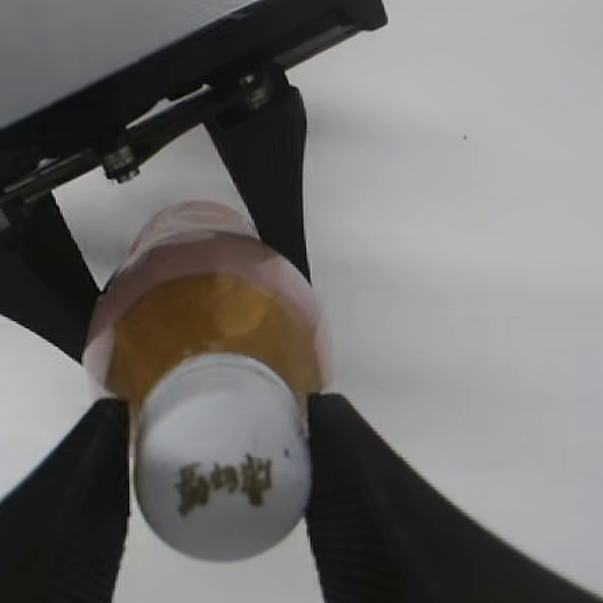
Quick one: depth of the white cap near (222, 471)?
10.4 cm

